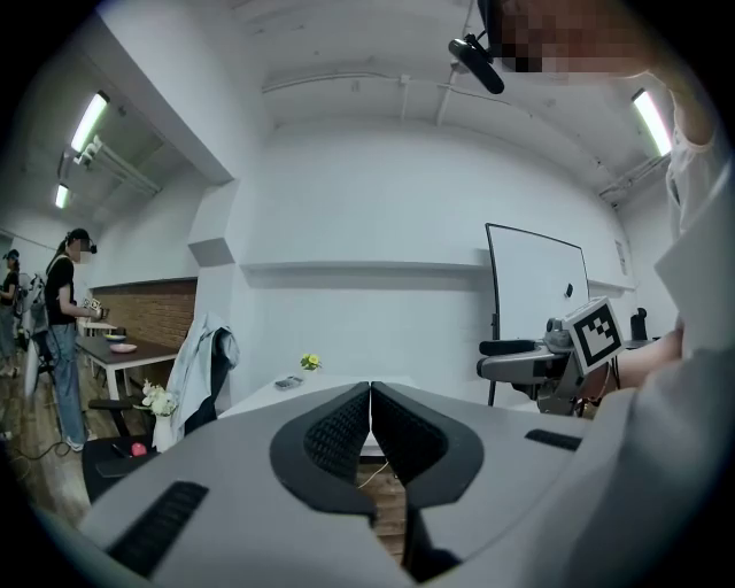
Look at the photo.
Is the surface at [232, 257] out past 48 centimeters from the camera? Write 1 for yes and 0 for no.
1

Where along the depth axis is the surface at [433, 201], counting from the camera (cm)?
111.7

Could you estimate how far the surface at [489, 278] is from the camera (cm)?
118.4

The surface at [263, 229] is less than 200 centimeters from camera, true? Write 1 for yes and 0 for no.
1

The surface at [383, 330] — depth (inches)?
45.0

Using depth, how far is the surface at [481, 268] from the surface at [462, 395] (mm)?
934

